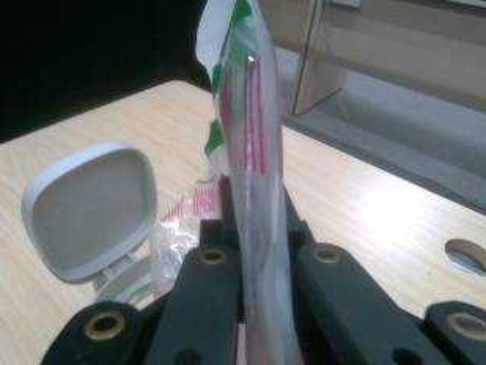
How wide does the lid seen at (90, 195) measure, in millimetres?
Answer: about 74 mm
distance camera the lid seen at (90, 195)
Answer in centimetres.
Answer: about 18.1 cm
